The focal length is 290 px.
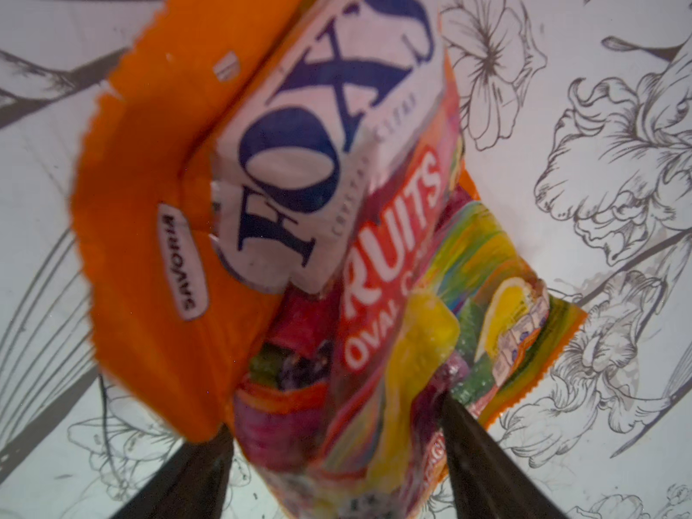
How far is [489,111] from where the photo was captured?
0.377ft

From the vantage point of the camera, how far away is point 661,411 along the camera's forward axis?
0.17 meters

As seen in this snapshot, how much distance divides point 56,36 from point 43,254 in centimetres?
5.9

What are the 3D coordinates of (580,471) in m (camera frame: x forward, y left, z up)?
(0.164, -0.126, -0.107)

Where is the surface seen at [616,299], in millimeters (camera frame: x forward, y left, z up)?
(148, -132, -18)

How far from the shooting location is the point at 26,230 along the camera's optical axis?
0.09 metres

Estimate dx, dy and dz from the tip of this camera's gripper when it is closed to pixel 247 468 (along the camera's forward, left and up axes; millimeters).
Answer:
(20, 37, -28)

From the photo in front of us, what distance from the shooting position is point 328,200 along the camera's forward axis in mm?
54

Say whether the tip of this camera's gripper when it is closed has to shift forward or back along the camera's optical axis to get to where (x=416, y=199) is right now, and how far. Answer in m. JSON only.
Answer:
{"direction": "back", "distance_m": 0.039}

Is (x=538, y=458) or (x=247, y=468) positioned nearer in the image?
(x=247, y=468)

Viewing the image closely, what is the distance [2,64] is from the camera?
77 millimetres

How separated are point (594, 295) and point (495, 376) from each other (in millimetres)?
91

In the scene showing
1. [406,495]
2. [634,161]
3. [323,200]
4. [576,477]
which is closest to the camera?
[323,200]

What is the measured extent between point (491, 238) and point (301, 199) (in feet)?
0.23

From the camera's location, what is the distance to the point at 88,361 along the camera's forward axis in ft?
0.31

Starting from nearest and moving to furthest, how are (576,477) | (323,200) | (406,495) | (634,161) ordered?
(323,200), (406,495), (634,161), (576,477)

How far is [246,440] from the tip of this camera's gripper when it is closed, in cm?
3.6

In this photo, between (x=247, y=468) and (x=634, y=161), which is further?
(x=634, y=161)

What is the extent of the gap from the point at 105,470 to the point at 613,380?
23.2 centimetres

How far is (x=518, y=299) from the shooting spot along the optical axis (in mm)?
98

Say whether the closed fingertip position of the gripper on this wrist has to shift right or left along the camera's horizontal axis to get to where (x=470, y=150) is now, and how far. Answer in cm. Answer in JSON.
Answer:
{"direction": "right", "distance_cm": 5.1}

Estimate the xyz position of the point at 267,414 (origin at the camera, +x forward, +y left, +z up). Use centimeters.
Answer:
(6.6, 1.8, -3.3)

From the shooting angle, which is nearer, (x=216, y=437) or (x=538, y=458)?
(x=216, y=437)

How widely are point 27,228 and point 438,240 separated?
4.93 inches

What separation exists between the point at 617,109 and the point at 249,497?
0.22 m

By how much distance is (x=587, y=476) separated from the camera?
0.17 meters

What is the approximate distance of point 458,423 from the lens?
8.2 cm
